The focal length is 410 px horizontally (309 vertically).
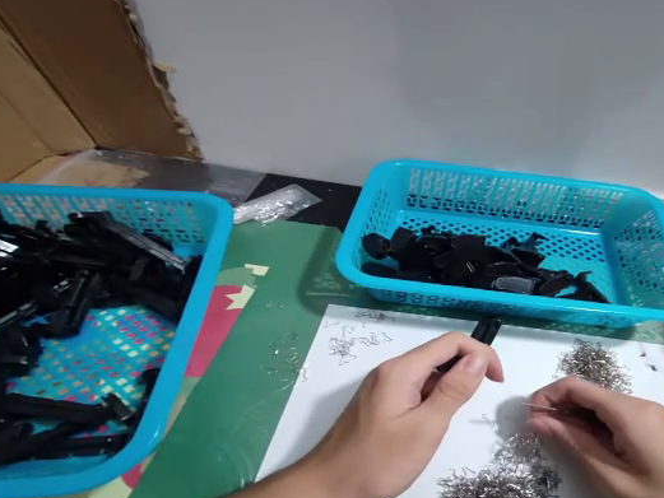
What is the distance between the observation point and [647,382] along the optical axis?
25.7cm

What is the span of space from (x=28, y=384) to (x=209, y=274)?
0.157 meters

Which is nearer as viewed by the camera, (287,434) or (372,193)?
(287,434)

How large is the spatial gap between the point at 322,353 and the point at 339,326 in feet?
0.109

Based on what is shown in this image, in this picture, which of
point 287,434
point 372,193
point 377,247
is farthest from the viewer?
point 372,193

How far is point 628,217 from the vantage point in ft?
1.244

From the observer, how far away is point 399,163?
1.288 feet

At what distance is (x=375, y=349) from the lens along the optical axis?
1.006 feet

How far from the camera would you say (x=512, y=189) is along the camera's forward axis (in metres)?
0.404

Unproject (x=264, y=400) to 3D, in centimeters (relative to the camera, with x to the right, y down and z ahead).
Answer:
(-4.7, 13.9, 28.0)

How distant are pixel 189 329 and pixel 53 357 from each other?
12.8 centimetres

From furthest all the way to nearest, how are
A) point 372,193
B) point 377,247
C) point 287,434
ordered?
point 372,193 > point 377,247 > point 287,434

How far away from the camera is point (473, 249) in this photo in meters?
0.298

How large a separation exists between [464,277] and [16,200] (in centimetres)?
35.1

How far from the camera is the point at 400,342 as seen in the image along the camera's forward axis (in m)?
0.309

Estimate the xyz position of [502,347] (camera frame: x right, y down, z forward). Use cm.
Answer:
(13.6, 10.4, 29.8)

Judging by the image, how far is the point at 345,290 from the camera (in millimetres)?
362

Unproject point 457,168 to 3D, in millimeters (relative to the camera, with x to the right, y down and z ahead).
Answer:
(124, -104, 408)

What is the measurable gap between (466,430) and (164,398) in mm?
189

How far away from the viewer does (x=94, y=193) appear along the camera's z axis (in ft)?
1.271

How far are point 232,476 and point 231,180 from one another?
38.9 centimetres

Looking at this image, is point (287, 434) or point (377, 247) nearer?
point (287, 434)
